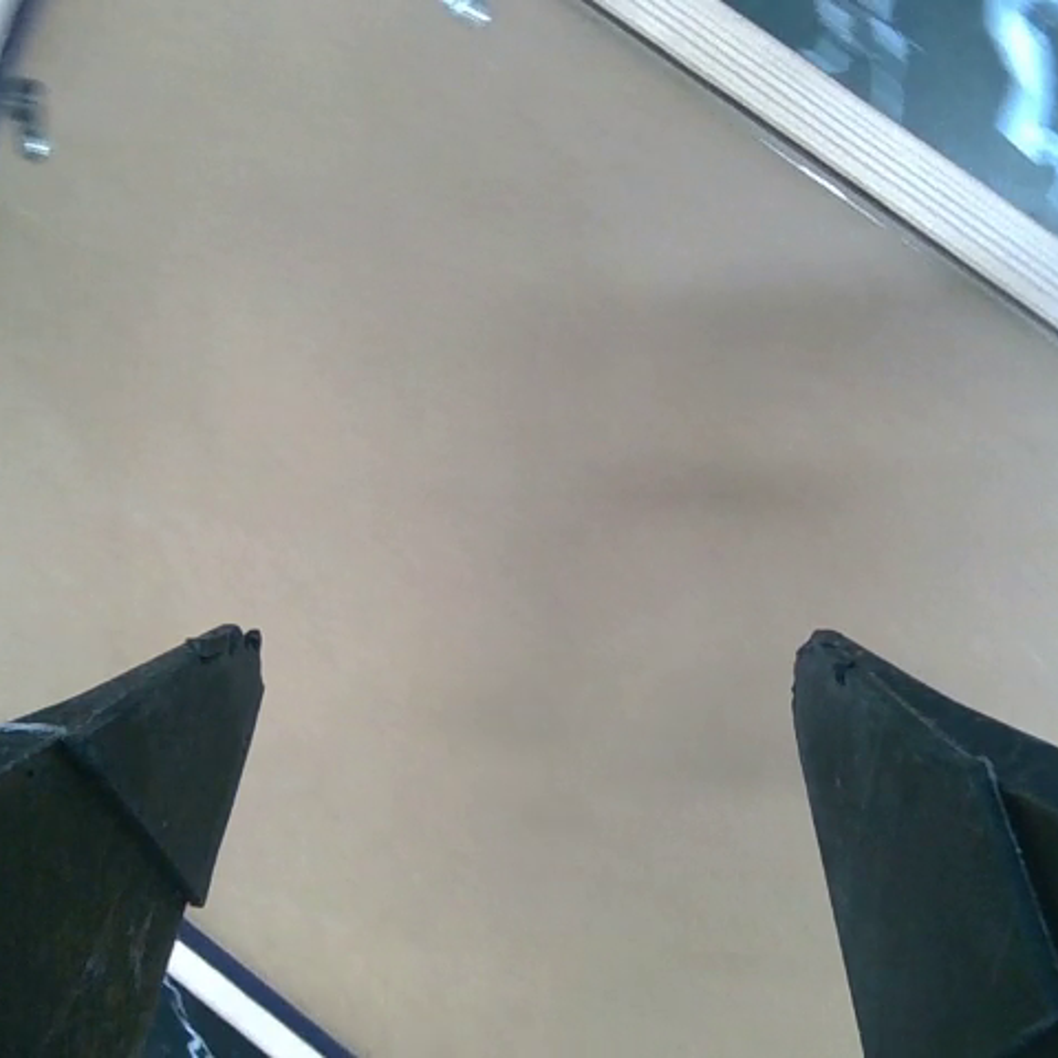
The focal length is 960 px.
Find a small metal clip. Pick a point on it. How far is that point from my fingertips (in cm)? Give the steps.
Where the fingertips would meet: at (517, 652), depth ≈ 14.9 cm
Small metal clip: at (25, 93), depth ≈ 27.7 cm
Ahead = object depth − fingertip depth = 27.7 − 14.9 = 12.8 cm
Right of the fingertips ≈ -15.1 cm
Down from the fingertips ≈ -14.8 cm
Total distance = √(ahead² + right² + down²) = √(12.8² + (-15.1)² + (-14.8)²) = 24.7 cm
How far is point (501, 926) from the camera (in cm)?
30.4
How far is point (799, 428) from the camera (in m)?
0.246
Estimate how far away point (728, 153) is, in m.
0.235
